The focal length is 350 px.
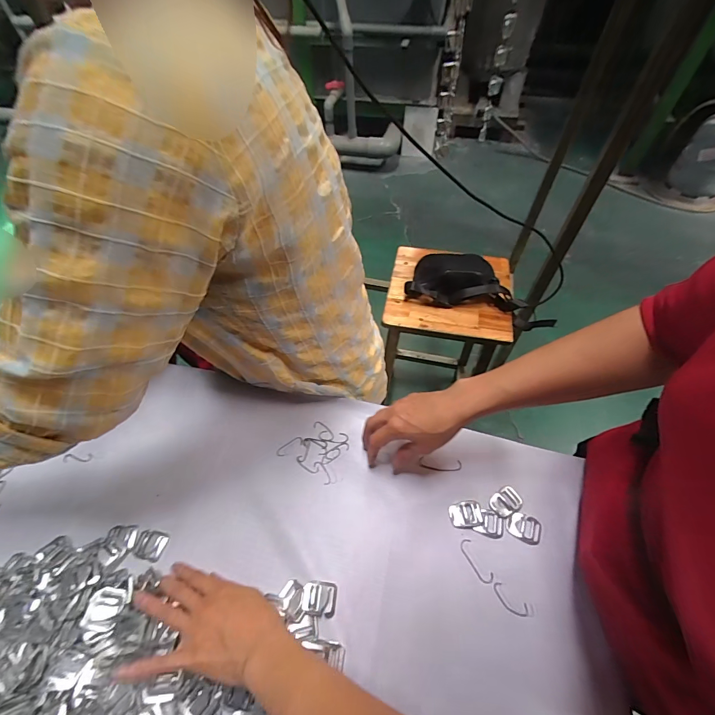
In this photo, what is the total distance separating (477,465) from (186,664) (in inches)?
14.47

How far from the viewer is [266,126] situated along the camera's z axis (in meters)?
0.250

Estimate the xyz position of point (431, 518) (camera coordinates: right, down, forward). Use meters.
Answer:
(0.090, 0.197, 0.432)

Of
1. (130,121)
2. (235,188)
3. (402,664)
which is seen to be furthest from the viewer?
(402,664)

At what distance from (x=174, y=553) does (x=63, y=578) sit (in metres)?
0.115

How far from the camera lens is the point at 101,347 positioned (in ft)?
0.838

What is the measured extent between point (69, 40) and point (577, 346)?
0.429 m

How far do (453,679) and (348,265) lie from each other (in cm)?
43.7

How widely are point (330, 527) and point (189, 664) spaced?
176 millimetres

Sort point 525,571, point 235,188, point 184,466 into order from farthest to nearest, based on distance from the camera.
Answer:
point 184,466, point 525,571, point 235,188

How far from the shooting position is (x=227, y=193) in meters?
0.246

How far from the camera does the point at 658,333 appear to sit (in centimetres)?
30.7

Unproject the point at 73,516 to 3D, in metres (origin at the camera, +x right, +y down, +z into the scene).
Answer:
(-0.354, 0.198, 0.442)

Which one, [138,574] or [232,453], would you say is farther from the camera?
[232,453]

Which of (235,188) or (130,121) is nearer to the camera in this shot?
(130,121)

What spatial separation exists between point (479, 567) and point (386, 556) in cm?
10.5

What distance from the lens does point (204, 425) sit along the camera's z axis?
0.512 meters

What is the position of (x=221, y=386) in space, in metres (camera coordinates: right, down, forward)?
(-0.206, 0.045, 0.539)

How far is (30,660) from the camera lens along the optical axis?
34.1 centimetres

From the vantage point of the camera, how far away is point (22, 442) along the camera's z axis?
28.9 centimetres

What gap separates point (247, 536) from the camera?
0.424 m

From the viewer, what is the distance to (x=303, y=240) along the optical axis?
320mm
